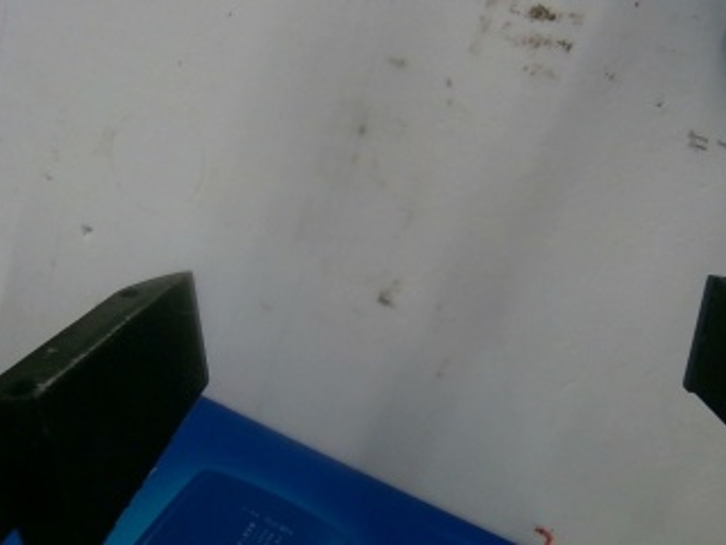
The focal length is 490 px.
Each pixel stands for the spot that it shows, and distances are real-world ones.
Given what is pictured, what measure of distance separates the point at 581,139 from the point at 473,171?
1.79 inches

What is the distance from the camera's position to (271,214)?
231mm

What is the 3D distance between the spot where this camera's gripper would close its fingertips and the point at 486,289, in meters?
0.11

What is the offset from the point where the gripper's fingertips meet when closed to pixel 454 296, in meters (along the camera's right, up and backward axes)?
(0.024, -0.003, -0.104)

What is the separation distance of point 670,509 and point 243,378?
0.676ft

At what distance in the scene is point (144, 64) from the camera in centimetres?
23.4

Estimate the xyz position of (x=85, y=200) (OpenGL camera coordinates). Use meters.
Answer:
(-0.137, 0.035, -0.252)

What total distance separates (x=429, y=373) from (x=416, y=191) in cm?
8.2

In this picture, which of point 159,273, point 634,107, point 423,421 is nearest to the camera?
point 634,107

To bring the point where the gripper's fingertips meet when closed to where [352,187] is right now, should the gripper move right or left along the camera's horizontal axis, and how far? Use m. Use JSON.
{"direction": "left", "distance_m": 0.021}

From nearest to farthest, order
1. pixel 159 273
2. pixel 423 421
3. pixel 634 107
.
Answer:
1. pixel 634 107
2. pixel 423 421
3. pixel 159 273

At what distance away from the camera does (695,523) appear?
0.683 ft

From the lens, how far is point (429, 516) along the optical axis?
0.23 metres

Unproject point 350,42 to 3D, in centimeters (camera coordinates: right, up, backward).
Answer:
(-0.5, 9.8, -21.1)

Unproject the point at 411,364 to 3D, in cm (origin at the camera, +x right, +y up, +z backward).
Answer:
(2.3, -4.2, -22.6)

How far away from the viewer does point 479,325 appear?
0.22 metres

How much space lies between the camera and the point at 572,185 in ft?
0.65

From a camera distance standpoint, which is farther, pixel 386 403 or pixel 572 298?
pixel 386 403

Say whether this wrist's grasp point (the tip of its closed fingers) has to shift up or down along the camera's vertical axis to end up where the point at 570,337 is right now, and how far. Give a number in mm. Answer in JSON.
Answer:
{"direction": "down", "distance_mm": 21}

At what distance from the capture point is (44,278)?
265 mm

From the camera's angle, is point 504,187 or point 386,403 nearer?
point 504,187

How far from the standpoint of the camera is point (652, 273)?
0.646 ft

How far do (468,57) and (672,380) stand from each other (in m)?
0.16

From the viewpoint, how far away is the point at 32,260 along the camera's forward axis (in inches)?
10.43

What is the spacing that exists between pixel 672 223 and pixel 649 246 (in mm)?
12

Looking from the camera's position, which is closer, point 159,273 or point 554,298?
point 554,298

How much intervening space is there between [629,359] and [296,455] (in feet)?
0.52
